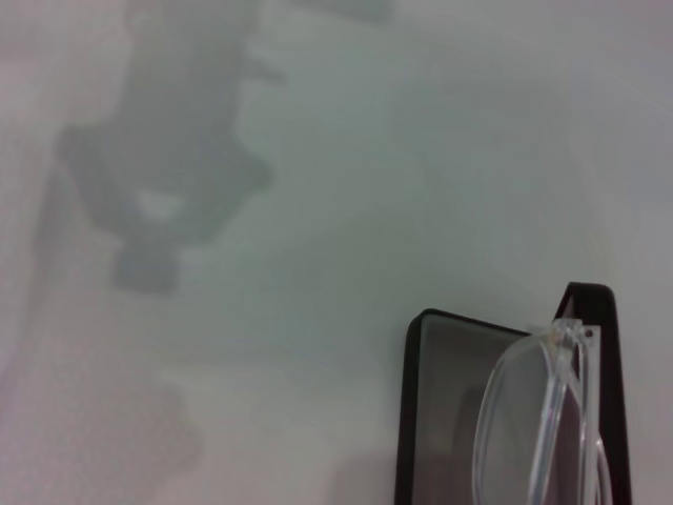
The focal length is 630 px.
the case near (436, 421) camera range: 28.6 centimeters
real distance pixel (485, 84) to pixel (441, 103): 3.9 centimeters
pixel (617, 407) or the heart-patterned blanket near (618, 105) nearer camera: no heart-patterned blanket in view
pixel (276, 357) depth: 28.3 centimeters
